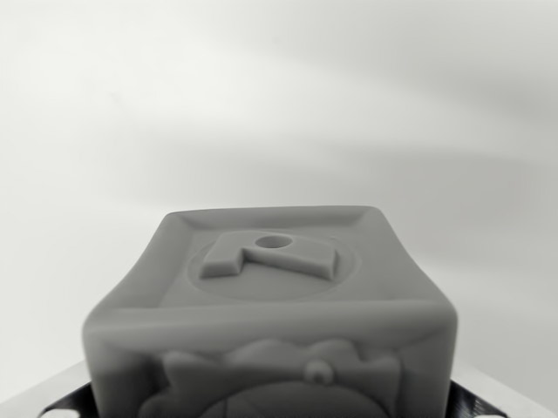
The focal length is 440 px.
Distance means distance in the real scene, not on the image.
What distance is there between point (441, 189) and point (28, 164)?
0.211 m

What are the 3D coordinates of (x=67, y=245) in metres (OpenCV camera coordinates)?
(-0.117, 0.019, 0.239)

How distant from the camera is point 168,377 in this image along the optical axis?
0.231 feet

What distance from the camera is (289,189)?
0.228 meters

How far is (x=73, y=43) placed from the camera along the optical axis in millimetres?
210

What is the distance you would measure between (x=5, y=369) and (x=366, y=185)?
0.773ft

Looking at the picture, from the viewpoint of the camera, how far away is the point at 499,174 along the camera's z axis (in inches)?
8.81

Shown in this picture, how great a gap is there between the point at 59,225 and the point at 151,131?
0.073 m

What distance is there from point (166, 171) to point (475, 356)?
20.1cm

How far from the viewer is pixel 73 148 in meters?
0.224

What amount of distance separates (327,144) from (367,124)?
0.022 m

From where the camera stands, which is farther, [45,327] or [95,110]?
[45,327]

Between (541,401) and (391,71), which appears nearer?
(391,71)

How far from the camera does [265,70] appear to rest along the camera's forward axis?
0.693 ft

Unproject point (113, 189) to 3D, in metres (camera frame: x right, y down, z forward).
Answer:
(-0.089, -0.011, 0.229)

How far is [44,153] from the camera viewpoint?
0.737ft

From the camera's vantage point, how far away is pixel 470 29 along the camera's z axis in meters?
0.204

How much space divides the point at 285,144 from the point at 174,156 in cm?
5.6

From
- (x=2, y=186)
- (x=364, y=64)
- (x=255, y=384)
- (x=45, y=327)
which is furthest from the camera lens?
(x=45, y=327)

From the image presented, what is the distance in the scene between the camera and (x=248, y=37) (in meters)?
0.207

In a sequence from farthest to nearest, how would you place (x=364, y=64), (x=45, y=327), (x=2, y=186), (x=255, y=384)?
(x=45, y=327)
(x=2, y=186)
(x=364, y=64)
(x=255, y=384)

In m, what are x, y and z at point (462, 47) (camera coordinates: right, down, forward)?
(0.082, -0.076, 0.206)
